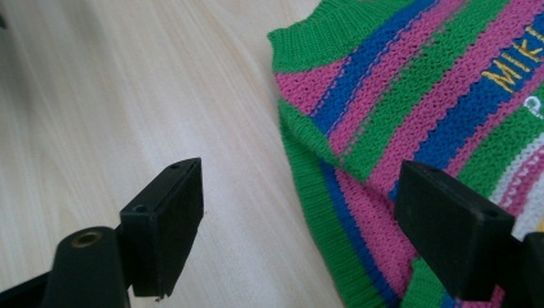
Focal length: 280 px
The real-world distance between the surface at [534, 212] and the bare table located at [128, 102] is approximately 24.0 centimeters.
From the viewpoint of this photo, the surface at [16, 157] is 19.9 centimeters away.
Measured in 3D, the distance from the surface at [243, 275] to the surface at [16, 157] is 18.5 centimeters.
The camera depth at the bare table located at [128, 102] is 19.0 centimeters.
The range from the camera to the surface at [176, 175] is 8.2 centimeters.
Of the surface at [164, 19] and the surface at [534, 212], the one in front from the camera's view is the surface at [534, 212].
In camera coordinates, the surface at [466, 205] has a depth of 6.6 centimeters.
The camera sees the surface at [243, 275] at a depth of 15.8 centimeters.
